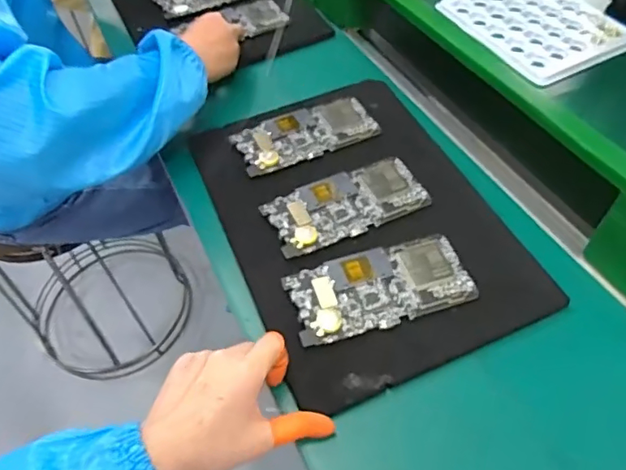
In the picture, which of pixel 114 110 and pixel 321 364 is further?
pixel 114 110

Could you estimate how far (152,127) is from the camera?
497 millimetres

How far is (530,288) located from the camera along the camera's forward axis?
461 mm

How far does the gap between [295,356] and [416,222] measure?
0.175 metres

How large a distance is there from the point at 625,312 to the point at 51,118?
19.65 inches

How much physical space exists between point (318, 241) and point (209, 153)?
17.4 cm

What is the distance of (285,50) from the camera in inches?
27.11

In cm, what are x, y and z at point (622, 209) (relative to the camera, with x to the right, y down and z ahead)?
(24.7, -2.1, 42.1)

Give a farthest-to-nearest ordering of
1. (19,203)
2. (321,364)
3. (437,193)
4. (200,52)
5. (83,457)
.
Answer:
(19,203) → (200,52) → (437,193) → (321,364) → (83,457)

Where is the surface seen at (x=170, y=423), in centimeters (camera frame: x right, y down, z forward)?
(-9.7, 12.7, 36.0)

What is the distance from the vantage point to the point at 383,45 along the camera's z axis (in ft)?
2.319

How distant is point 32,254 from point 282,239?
576mm

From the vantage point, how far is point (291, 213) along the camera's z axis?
0.504 metres

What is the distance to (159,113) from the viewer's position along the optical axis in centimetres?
49.8

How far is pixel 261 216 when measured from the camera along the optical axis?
0.507 meters

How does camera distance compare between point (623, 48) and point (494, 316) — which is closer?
point (494, 316)

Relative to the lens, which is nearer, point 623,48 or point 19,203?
point 623,48

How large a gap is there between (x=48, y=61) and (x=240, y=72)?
0.277 meters

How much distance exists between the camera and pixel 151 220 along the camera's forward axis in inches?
32.94

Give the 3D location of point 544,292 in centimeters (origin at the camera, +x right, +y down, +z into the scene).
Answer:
(20.0, 4.9, 45.9)

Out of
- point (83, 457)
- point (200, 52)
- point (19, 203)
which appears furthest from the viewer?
point (19, 203)

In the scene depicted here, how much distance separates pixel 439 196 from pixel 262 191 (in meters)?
0.177

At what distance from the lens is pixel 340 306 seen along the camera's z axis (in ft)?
1.461
